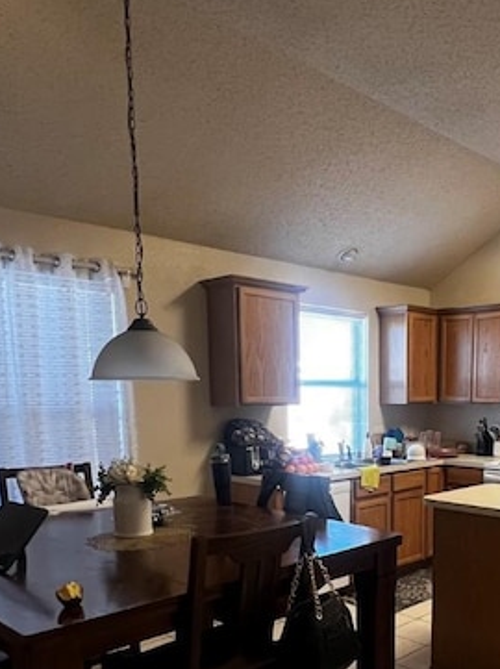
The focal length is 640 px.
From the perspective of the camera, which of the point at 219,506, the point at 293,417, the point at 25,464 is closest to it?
the point at 219,506

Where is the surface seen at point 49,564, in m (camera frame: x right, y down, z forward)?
(-0.67, 0.79, 2.21)

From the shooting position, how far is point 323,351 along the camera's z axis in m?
5.43

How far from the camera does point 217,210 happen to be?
442 centimetres

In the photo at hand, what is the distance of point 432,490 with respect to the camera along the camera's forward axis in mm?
5006

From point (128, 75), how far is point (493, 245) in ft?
11.5

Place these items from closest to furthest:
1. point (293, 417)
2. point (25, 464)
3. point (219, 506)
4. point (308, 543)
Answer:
point (308, 543) → point (219, 506) → point (25, 464) → point (293, 417)

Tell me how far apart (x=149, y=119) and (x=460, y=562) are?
8.84 feet

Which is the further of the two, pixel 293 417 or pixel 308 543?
pixel 293 417

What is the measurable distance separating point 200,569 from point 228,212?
3100 mm

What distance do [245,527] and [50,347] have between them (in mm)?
1877

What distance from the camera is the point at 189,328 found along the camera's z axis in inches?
181

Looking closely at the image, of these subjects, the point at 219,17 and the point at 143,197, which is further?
the point at 143,197

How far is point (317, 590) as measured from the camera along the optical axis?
6.25 ft

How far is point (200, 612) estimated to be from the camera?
172 centimetres

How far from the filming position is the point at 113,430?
4153 mm

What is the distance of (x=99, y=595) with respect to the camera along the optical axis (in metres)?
1.80

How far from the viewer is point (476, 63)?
3.35m

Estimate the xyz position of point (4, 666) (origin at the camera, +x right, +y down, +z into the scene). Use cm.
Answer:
(-84, 115, 221)

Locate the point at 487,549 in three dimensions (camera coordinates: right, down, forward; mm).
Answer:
(1107, 998, 2711)

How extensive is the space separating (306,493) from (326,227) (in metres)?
2.60

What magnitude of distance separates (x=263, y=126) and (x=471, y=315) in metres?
2.56

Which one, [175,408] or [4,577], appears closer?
[4,577]
